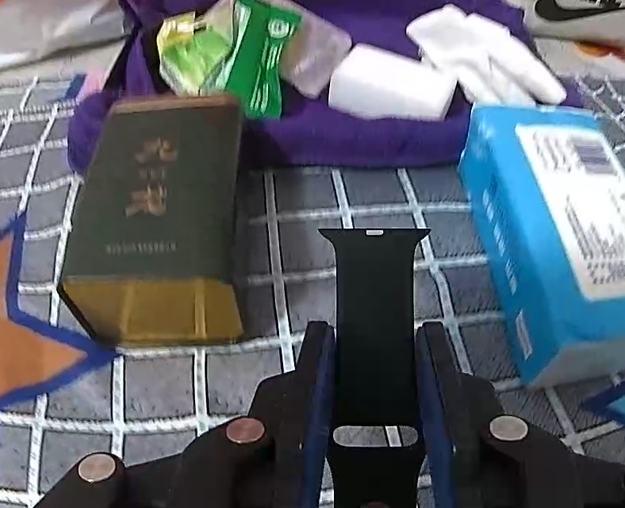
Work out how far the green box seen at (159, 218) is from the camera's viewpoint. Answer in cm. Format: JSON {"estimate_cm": 20.0}
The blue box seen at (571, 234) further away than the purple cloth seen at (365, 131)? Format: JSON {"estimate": false}
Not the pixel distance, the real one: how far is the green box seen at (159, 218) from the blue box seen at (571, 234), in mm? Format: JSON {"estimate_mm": 187}
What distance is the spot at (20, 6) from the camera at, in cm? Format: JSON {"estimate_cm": 30.9}
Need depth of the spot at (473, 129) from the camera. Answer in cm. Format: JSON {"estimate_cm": 26.7}
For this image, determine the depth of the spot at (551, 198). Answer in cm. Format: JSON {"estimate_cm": 22.0}
